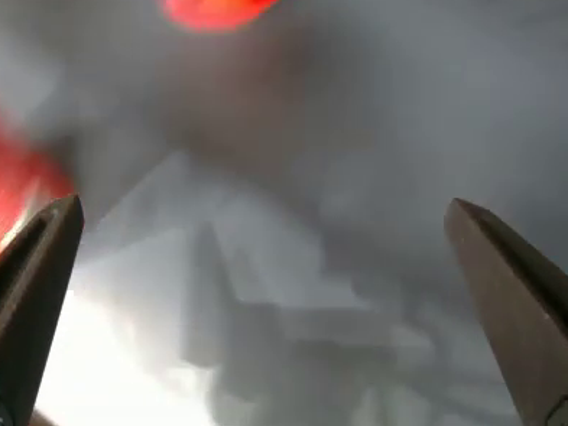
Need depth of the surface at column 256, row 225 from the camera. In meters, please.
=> 0.235 m
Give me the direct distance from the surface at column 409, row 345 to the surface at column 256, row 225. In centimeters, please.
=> 9.1 cm
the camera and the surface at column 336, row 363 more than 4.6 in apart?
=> yes
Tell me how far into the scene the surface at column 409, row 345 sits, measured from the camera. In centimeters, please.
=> 22.1 cm
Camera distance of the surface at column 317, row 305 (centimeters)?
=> 22.4 cm
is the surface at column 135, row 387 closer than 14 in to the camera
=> yes
